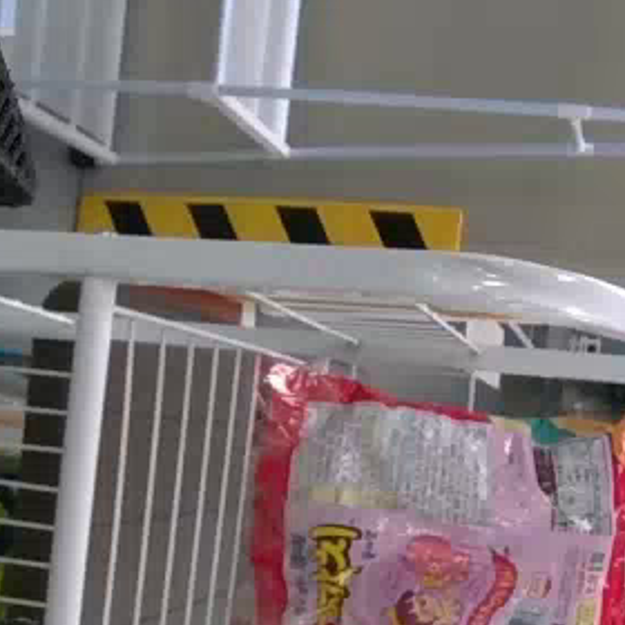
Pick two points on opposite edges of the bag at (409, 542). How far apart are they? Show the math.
Physical size ≈ 20.0 cm
Endpoints: (256, 529), (623, 561)
Size in the image = sqrt((623 - 256)^2 + (561 - 529)^2) = 368 px
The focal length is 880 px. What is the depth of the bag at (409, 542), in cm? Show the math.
Distance = focal length * physical size / size in the image = 880 * 20.0 / 368 = 47.8 cm
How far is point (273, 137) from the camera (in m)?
1.513
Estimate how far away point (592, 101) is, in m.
1.527
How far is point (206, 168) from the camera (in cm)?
171.5
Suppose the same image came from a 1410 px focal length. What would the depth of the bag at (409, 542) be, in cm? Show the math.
Distance = focal length * physical size / size in the image = 1410 * 20.0 / 368 = 76.6 cm
